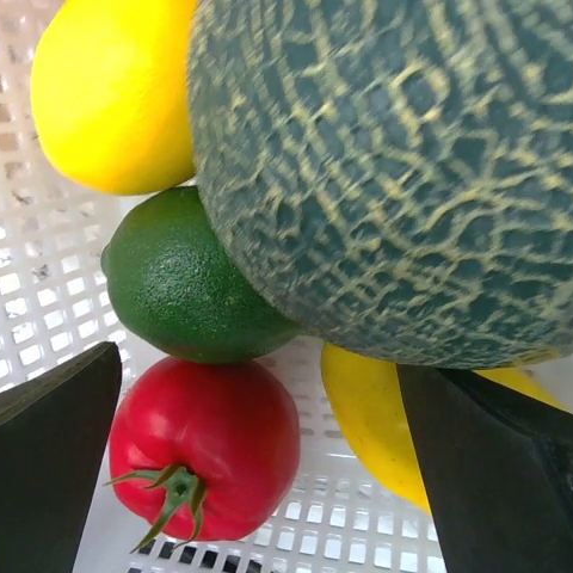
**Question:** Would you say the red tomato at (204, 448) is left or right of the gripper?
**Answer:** Going by the photo, left.

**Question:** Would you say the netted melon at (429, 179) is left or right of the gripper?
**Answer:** Going by the photo, right.

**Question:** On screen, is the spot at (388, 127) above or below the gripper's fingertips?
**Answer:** In the frame, the spot at (388, 127) is above the gripper's fingertips.

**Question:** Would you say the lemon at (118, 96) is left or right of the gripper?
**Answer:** Going by the photo, left.

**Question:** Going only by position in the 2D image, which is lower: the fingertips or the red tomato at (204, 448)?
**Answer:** The red tomato at (204, 448) is lower in the 2D image.

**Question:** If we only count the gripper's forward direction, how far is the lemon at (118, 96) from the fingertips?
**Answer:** I'd say 4.3 cm.

